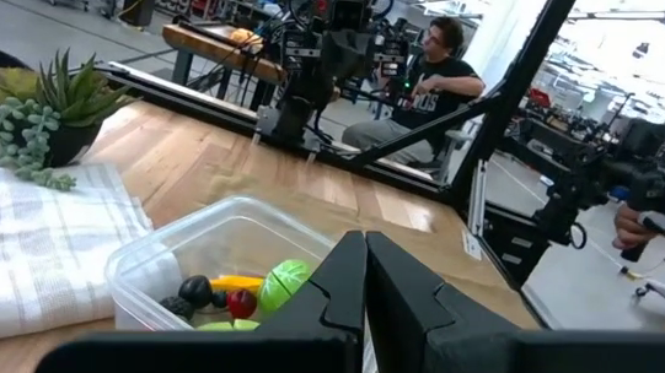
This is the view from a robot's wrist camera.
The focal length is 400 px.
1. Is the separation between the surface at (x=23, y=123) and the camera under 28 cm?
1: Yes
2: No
2
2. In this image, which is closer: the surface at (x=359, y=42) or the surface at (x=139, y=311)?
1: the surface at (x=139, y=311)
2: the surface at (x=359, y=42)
1
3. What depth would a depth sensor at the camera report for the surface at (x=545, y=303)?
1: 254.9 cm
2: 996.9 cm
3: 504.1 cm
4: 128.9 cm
1
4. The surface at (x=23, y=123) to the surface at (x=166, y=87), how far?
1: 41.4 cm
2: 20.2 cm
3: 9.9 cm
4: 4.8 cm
1
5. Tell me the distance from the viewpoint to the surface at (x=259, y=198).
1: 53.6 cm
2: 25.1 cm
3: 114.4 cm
1
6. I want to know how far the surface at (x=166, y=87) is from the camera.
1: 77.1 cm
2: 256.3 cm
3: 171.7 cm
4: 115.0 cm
1
